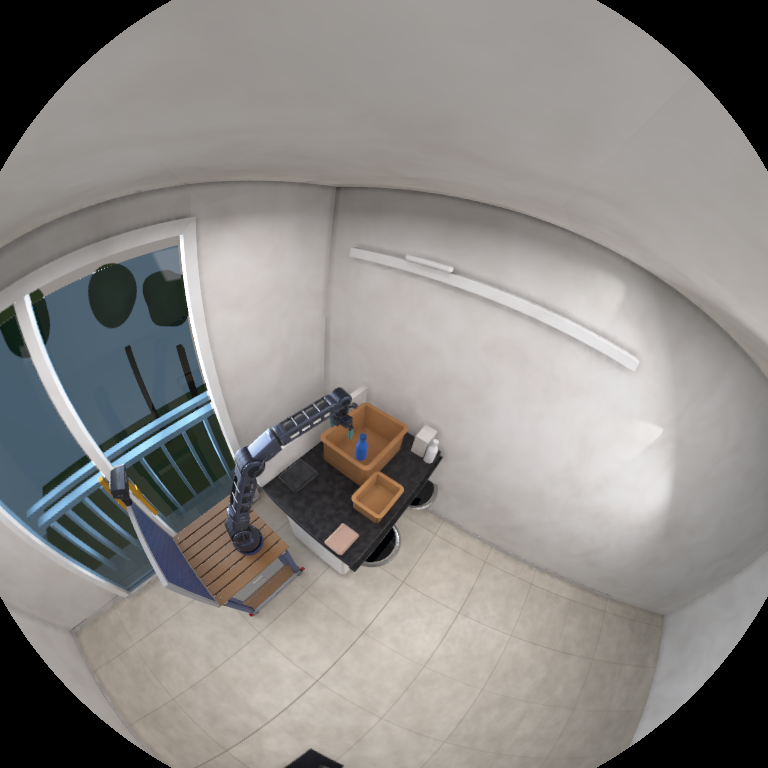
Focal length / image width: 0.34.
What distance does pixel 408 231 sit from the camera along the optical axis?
1420 millimetres

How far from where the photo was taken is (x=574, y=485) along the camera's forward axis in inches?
56.90

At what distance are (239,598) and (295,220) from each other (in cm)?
247.0

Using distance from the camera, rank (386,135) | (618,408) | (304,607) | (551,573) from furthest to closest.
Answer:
(551,573)
(304,607)
(618,408)
(386,135)

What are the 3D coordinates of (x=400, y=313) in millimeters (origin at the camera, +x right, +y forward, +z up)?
(110, 1725, 472)

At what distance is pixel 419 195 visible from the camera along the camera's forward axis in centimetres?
126.6

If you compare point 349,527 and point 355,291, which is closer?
point 349,527

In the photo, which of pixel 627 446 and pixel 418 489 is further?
pixel 418 489

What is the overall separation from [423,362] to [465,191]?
3.707 ft

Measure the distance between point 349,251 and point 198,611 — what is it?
10.499ft

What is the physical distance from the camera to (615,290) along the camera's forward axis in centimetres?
89.7

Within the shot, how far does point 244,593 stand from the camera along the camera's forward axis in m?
1.139

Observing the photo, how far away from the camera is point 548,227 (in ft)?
3.195

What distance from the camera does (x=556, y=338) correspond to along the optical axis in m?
1.203

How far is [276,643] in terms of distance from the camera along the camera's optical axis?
1.237m

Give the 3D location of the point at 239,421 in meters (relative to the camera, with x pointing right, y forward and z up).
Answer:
(-1.111, 1.814, -0.288)

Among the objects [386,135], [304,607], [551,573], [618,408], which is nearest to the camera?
[386,135]

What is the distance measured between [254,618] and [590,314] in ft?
10.241

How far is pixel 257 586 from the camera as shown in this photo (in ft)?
4.101

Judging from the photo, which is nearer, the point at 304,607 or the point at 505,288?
the point at 505,288

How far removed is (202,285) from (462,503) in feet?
8.476

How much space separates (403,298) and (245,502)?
1495mm

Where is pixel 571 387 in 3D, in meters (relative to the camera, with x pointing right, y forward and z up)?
(1.072, 1.250, -0.020)
